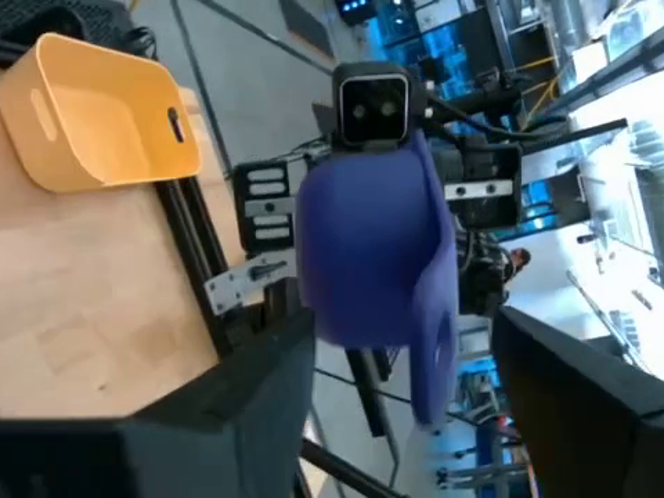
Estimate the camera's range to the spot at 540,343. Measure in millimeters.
roughly 80 millimeters
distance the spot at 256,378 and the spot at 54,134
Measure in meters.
roughly 0.444 meters
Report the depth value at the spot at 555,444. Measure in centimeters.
roughly 7.5 centimeters
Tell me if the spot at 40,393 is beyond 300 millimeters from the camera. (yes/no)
yes
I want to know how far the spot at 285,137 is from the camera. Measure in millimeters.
roughly 3157 millimeters
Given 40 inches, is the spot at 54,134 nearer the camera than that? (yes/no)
yes
